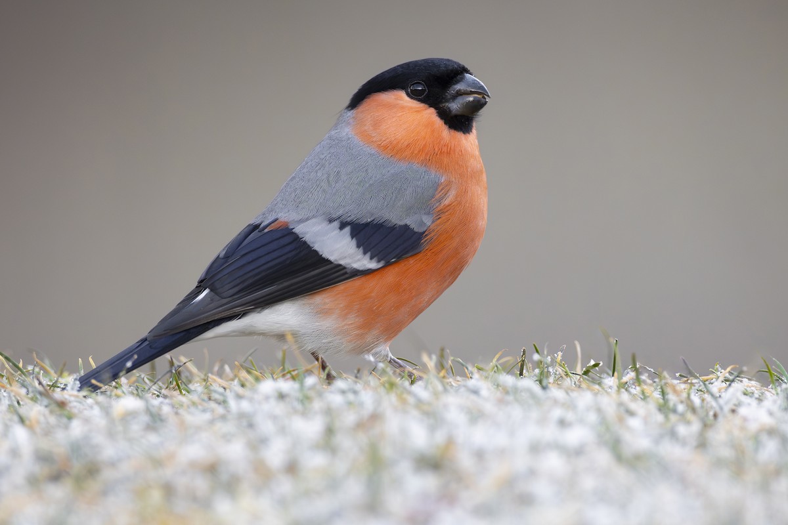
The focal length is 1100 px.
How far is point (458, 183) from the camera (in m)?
0.339
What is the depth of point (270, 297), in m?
0.314
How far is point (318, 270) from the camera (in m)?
0.318
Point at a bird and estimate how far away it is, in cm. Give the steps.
Position in the image: (348, 228)
Opposite edges: (87, 389), (487, 99)
Size in pixels = √((487 − 87)² + (389 − 99)²) = 494 px
True size ≈ 14.8 cm
Depth = focal length × true size ÷ size in pixels = 1100 × 14.8 ÷ 494 = 33.0 cm
